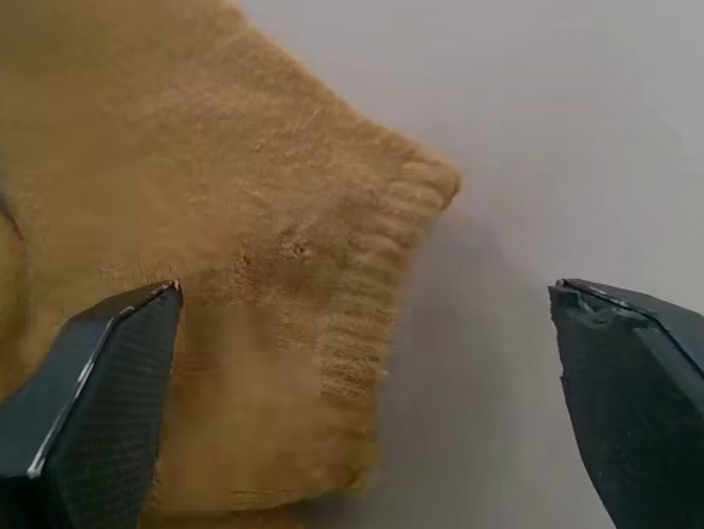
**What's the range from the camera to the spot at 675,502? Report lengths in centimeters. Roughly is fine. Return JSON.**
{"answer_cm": 7}

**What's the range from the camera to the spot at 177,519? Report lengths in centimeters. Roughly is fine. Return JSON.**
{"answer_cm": 9}

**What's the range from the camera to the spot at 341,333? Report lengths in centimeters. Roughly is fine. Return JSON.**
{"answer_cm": 10}

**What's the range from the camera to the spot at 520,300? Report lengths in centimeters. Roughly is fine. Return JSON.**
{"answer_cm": 12}

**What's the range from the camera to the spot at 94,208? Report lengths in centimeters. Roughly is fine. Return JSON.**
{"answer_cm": 11}

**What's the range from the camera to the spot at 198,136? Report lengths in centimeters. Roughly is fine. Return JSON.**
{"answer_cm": 12}

